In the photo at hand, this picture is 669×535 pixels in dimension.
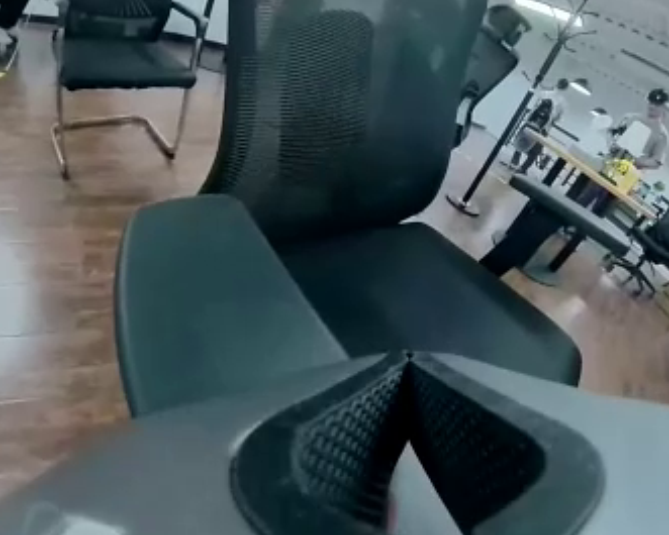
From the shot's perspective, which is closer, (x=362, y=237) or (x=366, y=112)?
(x=366, y=112)

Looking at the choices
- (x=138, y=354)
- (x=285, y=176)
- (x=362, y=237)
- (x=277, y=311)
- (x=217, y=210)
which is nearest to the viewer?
(x=138, y=354)

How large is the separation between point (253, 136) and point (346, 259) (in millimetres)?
235

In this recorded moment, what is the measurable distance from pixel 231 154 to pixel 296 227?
154mm

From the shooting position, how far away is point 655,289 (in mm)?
2083

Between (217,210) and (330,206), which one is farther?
(330,206)

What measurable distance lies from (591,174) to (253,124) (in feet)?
4.788

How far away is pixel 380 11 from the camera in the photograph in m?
0.320

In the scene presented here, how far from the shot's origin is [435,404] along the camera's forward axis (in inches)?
3.63

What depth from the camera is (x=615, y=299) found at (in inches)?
70.01

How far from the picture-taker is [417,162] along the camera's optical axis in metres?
0.493

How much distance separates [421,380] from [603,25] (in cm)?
585.5

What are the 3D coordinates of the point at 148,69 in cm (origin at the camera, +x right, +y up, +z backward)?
(-67.0, 63.6, -86.8)

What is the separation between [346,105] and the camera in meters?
0.367

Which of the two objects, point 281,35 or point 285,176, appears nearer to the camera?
point 281,35

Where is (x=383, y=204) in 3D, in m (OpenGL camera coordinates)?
(0.083, 0.109, -0.522)

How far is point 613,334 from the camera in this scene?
4.808 ft

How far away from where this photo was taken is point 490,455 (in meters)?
0.070

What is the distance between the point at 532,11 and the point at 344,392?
5.354 m

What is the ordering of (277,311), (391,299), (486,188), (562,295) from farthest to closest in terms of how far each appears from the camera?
(486,188) > (562,295) > (391,299) > (277,311)

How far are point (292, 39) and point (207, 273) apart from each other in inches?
11.60

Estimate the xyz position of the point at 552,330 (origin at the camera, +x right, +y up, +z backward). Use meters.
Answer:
(0.365, -0.122, -0.444)

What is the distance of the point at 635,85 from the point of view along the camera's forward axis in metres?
2.628
